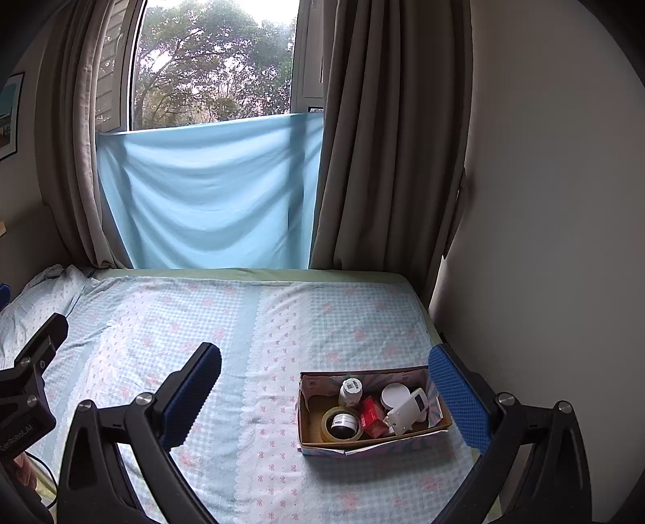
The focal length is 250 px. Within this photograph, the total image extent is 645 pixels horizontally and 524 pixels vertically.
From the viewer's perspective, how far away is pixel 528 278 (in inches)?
20.58

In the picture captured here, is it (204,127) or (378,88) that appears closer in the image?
(378,88)

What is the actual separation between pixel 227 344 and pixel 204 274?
394 millimetres

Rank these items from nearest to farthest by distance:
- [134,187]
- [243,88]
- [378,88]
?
[378,88]
[243,88]
[134,187]

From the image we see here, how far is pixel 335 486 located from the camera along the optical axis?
376mm

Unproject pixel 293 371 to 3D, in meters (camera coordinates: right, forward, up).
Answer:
(-0.081, 0.632, -0.258)

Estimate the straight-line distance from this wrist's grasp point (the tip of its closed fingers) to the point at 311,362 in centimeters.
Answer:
56.8

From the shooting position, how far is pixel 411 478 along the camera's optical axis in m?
0.377

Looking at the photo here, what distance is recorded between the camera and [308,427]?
0.489 meters

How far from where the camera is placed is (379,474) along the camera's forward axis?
39.5cm

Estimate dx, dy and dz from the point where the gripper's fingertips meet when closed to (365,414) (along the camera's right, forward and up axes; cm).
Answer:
(9.0, 34.4, -26.5)

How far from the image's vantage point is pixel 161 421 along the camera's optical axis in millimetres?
56

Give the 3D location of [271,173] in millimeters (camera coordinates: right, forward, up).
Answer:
(-230, 1010, 452)

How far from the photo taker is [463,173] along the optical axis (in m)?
0.759

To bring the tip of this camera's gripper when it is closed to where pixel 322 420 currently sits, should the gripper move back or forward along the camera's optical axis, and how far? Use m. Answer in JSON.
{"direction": "forward", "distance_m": 0.349}

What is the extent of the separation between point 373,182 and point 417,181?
0.602 feet

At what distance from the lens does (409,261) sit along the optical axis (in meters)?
1.062

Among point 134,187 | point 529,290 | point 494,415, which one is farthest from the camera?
point 134,187

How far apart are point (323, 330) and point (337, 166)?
1.850ft

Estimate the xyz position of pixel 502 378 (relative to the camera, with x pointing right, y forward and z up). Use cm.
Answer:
(56.9, 58.0, -32.7)

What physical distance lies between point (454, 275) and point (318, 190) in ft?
2.119

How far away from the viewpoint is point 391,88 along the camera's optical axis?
65.2 centimetres

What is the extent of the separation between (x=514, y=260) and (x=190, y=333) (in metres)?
1.035

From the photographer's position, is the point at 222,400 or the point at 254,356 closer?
the point at 222,400

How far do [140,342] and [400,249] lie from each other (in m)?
1.084

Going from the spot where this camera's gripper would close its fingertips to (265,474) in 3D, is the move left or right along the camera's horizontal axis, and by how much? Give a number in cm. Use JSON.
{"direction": "left", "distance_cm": 12.4}
